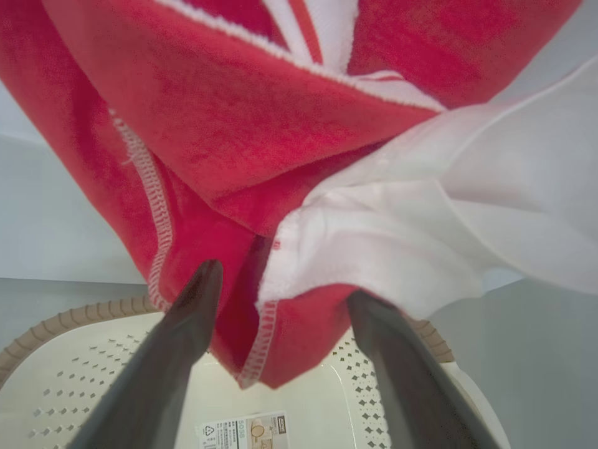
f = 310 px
Looking at this photo, what's the depth of point x=565, y=379? Roughly is fine.
Answer: 0.42 m.
Could you figure out which of point x=23, y=272 and point x=512, y=291 is farther away?
Answer: Point x=512, y=291.
Tell me the distance from the camera to point x=481, y=319. Roughly is fine.
Answer: 0.42 m.
Would point x=534, y=430 be more than 0.8 m from the camera in this shot? Yes or no?
Answer: No.
Depth estimate for point x=533, y=313, please. Roughly is fine.
Answer: 0.45 m.
Are the camera and point x=487, y=347 separated by more than 0.31 m? Yes or no?
Answer: Yes.
